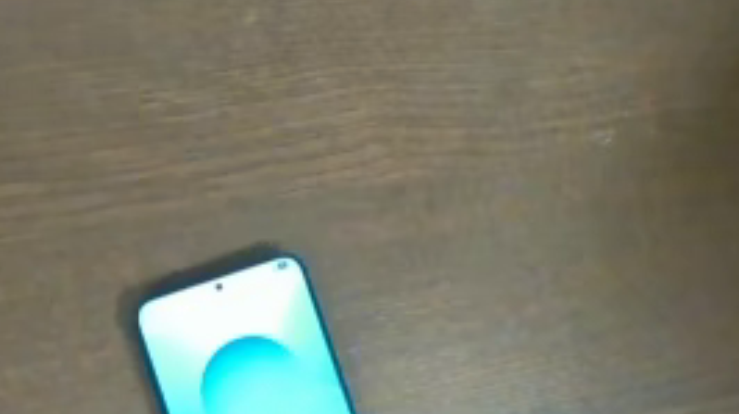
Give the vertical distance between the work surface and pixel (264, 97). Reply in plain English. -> It's 0 millimetres up.
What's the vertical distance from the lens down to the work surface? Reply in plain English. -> It's 383 millimetres up.
